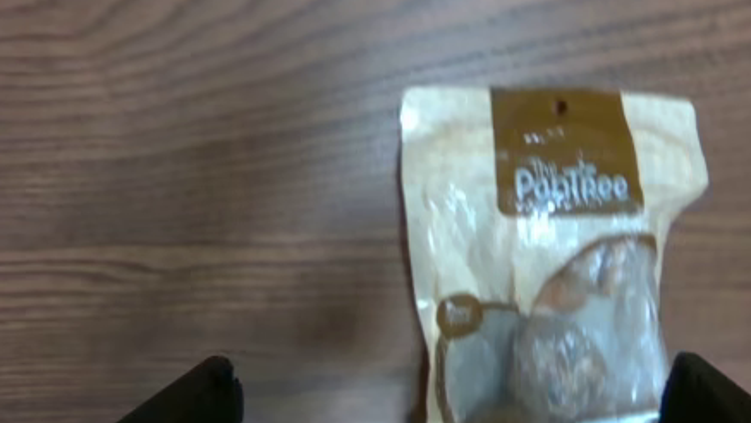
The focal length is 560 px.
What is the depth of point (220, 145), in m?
0.264
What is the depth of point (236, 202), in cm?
26.7
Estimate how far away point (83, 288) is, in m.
0.261
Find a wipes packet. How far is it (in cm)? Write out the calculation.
Location: (554, 174)
Edge pixels: (414, 290), (656, 286)
Apparent span = √((656 − 414)² + (290 − 286)²) = 242 px
Real span ≈ 11.6 cm
Depth = focal length × real span ÷ apparent span = 560 × 11.6 ÷ 242 = 26.8 cm
